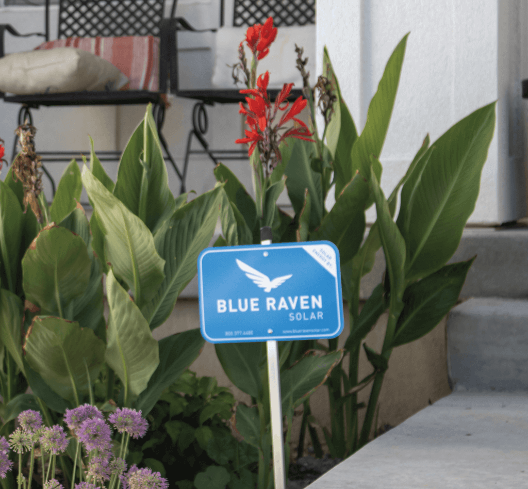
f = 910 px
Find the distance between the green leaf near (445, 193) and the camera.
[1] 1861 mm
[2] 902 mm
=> 1
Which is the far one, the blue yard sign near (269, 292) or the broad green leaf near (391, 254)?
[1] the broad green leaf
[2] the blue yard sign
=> 1
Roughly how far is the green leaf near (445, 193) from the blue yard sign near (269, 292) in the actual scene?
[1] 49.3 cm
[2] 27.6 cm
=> 1
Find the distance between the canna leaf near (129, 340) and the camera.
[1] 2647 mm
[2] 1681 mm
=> 2
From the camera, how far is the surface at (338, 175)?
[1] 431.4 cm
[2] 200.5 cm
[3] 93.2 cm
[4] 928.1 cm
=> 2
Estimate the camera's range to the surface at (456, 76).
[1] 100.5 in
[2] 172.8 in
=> 1
